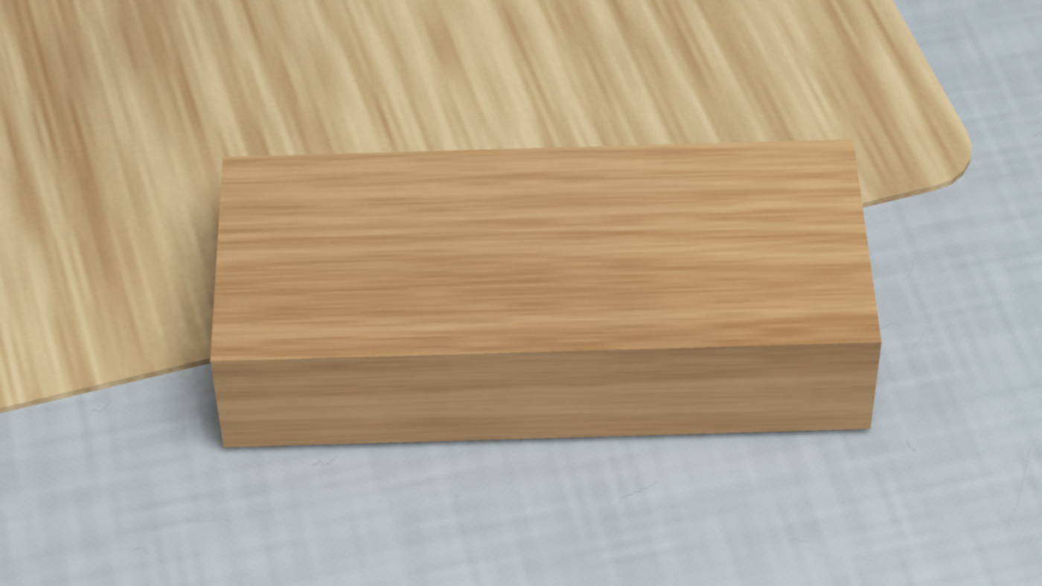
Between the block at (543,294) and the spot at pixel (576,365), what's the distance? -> A string stretched from the block at (543,294) to the spot at pixel (576,365) would measure 1.5 cm.
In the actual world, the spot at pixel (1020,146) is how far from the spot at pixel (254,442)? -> Going straight from the spot at pixel (1020,146) to the spot at pixel (254,442) covers 16.3 cm.
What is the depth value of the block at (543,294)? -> From the viewpoint of this photo, the block at (543,294) is 49.8 cm away.
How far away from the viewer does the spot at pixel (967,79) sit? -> In camera coordinates, the spot at pixel (967,79) has a depth of 56.7 cm.
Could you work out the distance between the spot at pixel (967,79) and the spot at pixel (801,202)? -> Taking depth into account, the spot at pixel (967,79) and the spot at pixel (801,202) are 7.3 cm apart.
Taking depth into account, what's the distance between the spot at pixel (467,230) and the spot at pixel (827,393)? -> From the spot at pixel (467,230) to the spot at pixel (827,393) it is 7.0 cm.
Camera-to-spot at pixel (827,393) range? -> Relative to the camera, the spot at pixel (827,393) sits at a depth of 50.0 cm.
